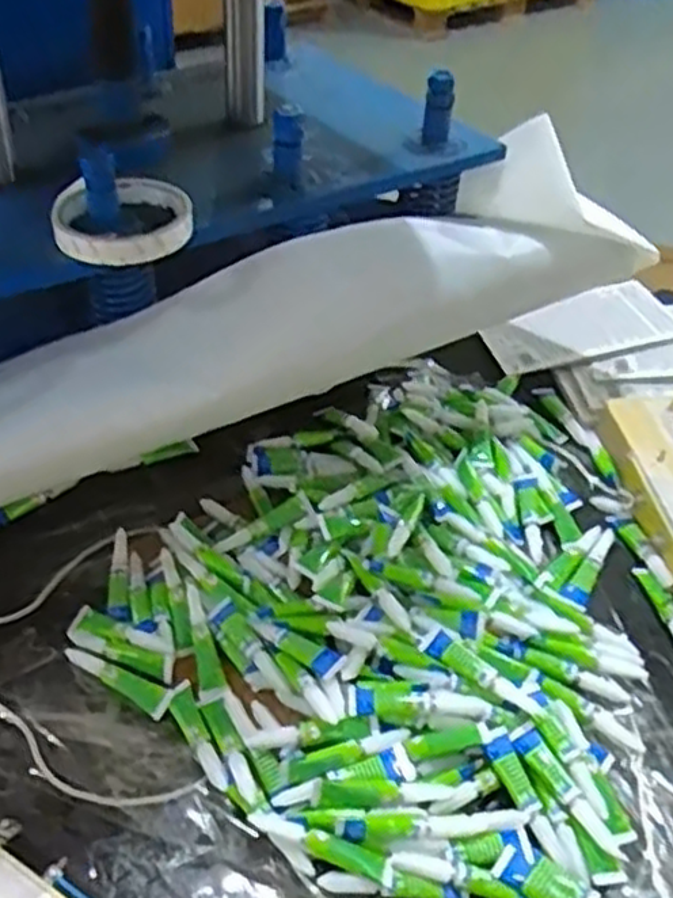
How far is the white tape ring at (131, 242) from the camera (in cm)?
56.9
